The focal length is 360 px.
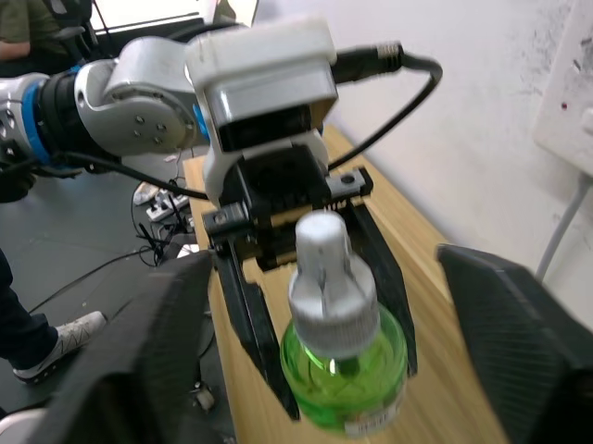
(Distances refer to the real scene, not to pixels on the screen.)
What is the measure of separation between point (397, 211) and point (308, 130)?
14.03 inches

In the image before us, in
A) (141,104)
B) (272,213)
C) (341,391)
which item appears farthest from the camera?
(141,104)

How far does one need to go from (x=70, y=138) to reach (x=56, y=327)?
1.074 meters

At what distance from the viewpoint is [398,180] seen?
0.547 meters

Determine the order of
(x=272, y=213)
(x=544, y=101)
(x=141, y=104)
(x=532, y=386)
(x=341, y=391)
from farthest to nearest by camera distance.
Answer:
(x=544, y=101) > (x=141, y=104) > (x=272, y=213) > (x=341, y=391) > (x=532, y=386)

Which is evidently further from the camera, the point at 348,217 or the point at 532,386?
the point at 348,217

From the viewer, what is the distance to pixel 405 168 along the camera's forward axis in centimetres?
56.7

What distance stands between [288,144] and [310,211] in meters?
0.031

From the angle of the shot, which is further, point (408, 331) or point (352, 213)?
point (352, 213)

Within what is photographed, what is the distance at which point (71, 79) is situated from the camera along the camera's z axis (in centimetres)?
22.9

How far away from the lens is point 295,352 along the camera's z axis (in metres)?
0.119

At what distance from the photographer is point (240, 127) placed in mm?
129

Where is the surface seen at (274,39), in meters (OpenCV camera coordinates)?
(-0.007, -0.057, 0.114)

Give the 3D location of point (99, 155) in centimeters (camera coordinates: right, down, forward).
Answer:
(-13.6, -4.4, 24.7)

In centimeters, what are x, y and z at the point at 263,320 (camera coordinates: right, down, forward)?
(-1.3, 4.0, 14.2)

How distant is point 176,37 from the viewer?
0.229 metres

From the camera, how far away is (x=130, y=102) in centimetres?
21.1

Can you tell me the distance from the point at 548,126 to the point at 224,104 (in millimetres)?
276

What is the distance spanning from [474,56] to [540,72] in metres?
0.085

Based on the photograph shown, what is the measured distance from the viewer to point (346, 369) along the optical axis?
0.113 meters

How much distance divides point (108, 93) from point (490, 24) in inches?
12.95

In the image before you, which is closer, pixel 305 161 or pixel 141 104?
pixel 305 161

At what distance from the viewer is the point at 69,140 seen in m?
0.237
